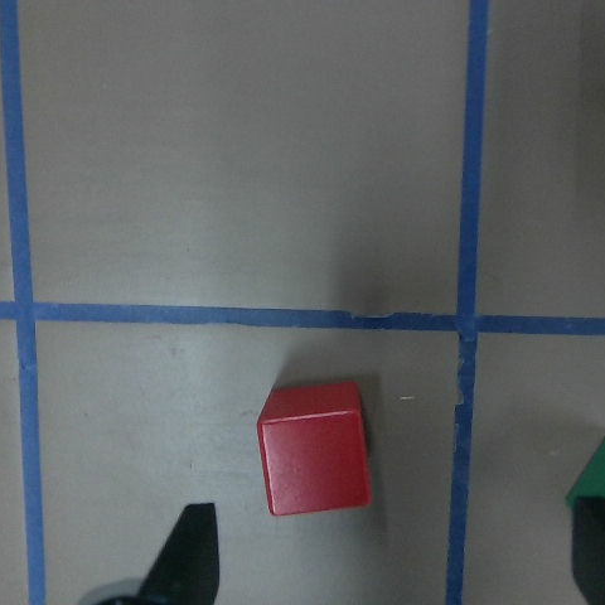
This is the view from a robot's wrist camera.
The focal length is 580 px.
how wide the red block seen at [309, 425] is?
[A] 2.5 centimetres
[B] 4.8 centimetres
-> B
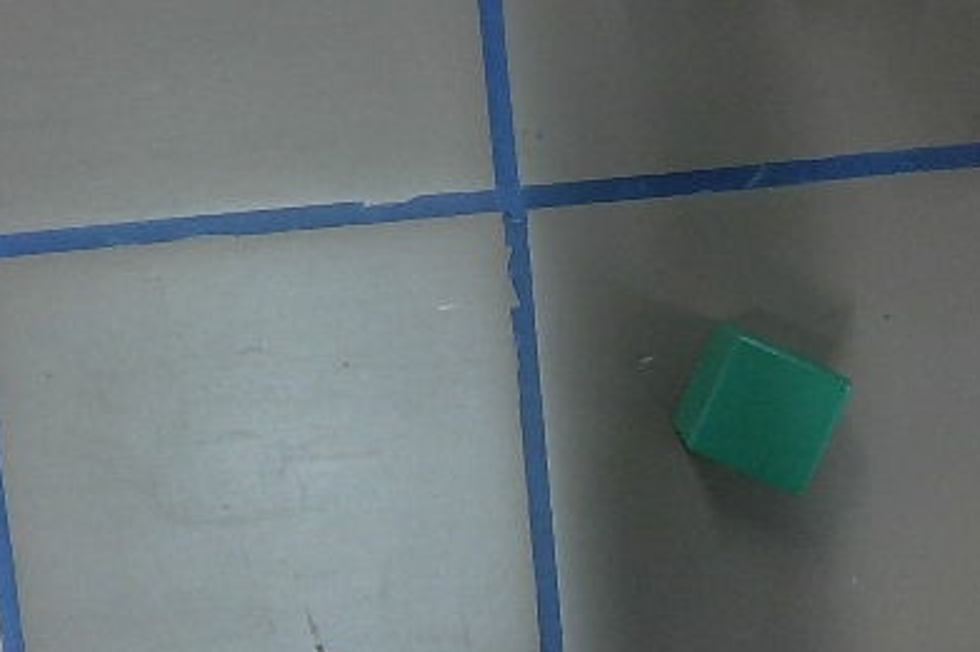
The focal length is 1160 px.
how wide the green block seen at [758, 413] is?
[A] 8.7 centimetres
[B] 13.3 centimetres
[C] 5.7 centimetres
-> C
